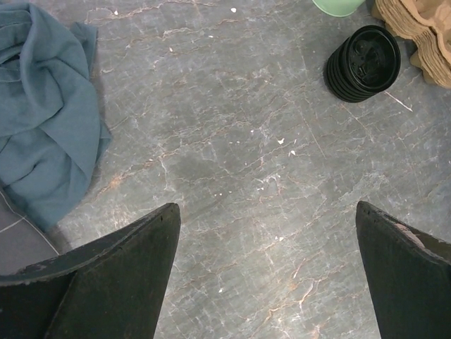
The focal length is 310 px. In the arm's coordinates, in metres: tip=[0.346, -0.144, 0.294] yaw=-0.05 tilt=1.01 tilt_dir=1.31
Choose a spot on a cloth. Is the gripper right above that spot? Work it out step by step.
Cloth: at (38, 135)
Going straight down, the gripper lands at: (206, 202)
Error right in the picture ~ -0.185 m
Error up in the picture ~ 0.075 m
Picture right, in the arm's axes = (cos(yaw), sin(yaw)) = (cos(-0.05), sin(-0.05)) = (0.999, -0.050)
Picture up, in the arm's axes = (-sin(yaw), cos(yaw)) = (0.050, 0.999)
Move = error right * picture right + error up * picture up = -0.185 * (0.999, -0.050) + 0.075 * (0.050, 0.999) = (-0.181, 0.084) m
New position = tip + move = (0.346, -0.144) + (-0.181, 0.084) = (0.165, -0.060) m
Length of the move = sqrt((-0.181)**2 + 0.084**2) = 0.200 m
Lined up (within 0.02 m)? 0.200 >= 0.02, so no
